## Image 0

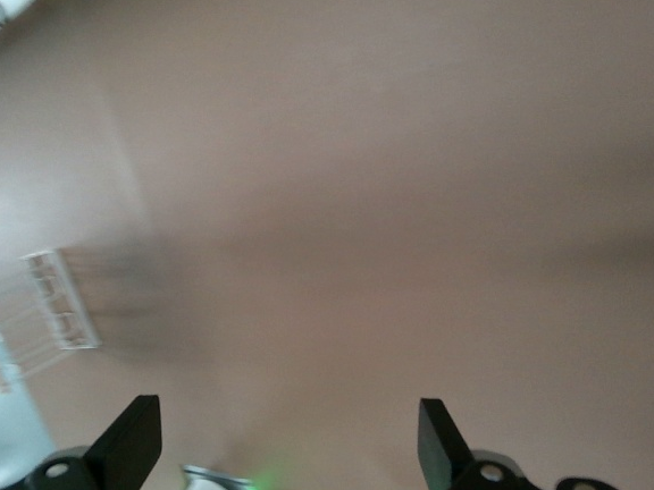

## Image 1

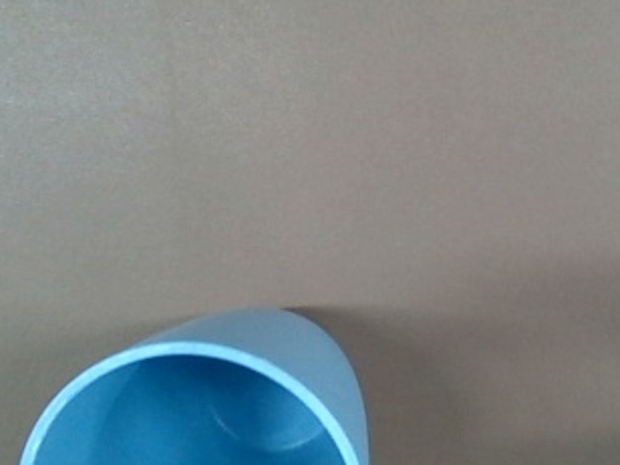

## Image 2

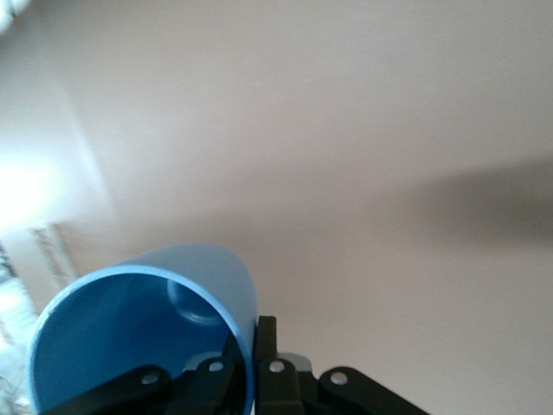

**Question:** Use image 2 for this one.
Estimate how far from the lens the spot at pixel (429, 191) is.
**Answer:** approximately 36.8 centimetres

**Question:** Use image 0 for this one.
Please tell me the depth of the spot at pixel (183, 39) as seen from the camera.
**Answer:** approximately 59.7 centimetres

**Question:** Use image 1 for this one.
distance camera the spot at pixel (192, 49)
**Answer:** approximately 27.1 centimetres

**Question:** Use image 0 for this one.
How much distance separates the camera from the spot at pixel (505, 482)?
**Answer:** approximately 10.0 centimetres

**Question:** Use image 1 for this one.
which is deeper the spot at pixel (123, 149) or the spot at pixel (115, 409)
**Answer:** the spot at pixel (123, 149)

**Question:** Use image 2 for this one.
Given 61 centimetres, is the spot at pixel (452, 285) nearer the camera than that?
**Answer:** yes

